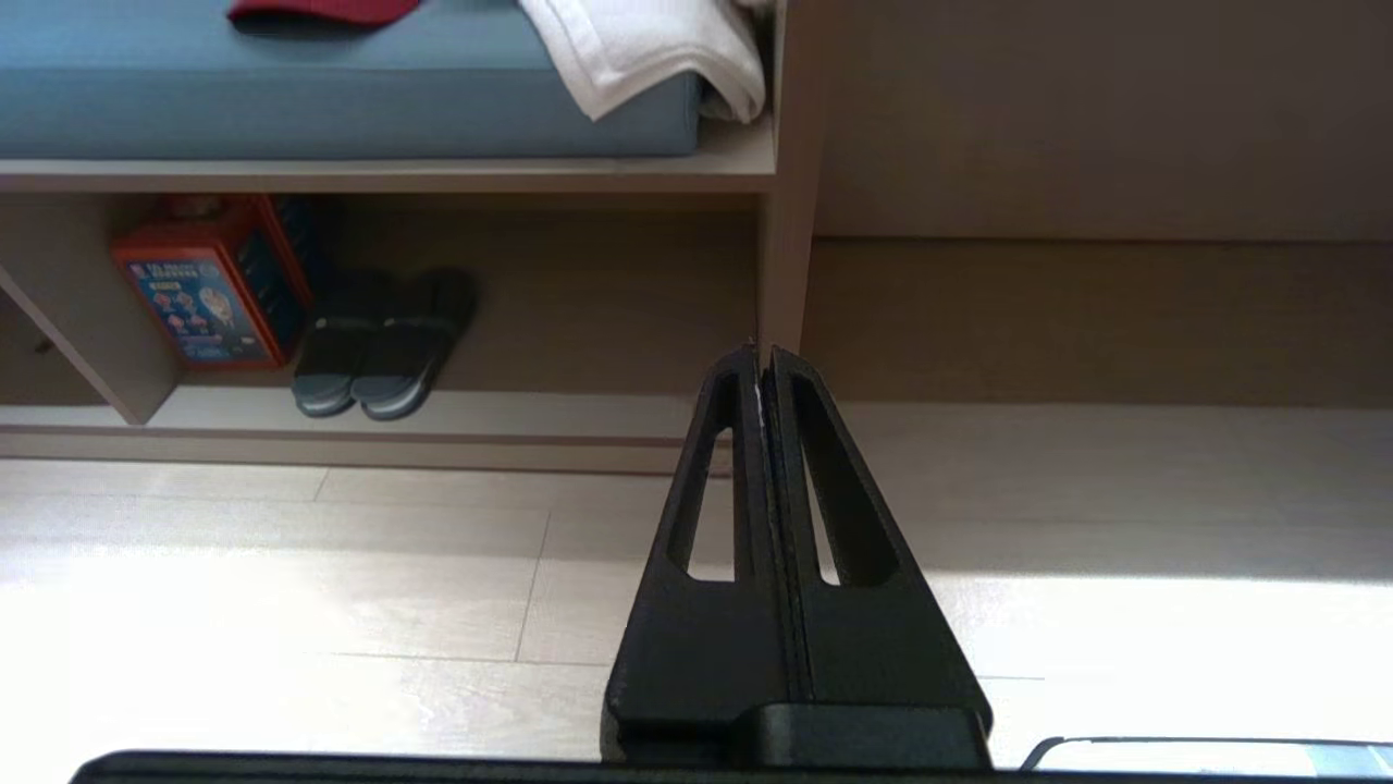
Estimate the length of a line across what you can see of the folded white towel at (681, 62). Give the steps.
Real span ≈ 18.3 cm
Opposite edges: (553, 62), (761, 62)
Span in the image = 761 - 553 = 208 px
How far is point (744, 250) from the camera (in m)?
1.11
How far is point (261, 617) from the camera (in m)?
0.80
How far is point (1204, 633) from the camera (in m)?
0.76
